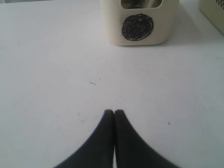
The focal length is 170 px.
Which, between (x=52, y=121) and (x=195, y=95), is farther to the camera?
(x=195, y=95)

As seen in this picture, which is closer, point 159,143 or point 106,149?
point 106,149

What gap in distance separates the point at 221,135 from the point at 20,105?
12.02 inches

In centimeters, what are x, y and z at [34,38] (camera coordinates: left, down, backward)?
(20.0, -9.8, -45.1)

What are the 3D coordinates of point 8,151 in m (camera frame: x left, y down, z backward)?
(0.137, 0.100, -0.230)

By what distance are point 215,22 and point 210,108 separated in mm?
272

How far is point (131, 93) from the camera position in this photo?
0.972ft

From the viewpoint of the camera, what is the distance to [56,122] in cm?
26.0

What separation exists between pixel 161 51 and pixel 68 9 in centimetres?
36.3

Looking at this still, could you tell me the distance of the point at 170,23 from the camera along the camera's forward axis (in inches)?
14.19

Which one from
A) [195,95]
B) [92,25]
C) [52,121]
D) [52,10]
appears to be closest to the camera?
[52,121]

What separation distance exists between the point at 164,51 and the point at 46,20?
365mm

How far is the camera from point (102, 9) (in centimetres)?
34.4

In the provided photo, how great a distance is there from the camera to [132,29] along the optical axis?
0.361m

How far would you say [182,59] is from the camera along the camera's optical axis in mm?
361

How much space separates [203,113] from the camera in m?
0.262

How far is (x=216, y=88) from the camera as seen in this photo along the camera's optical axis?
29.8 cm

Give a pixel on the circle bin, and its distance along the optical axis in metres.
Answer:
[164, 24], 0.356 metres
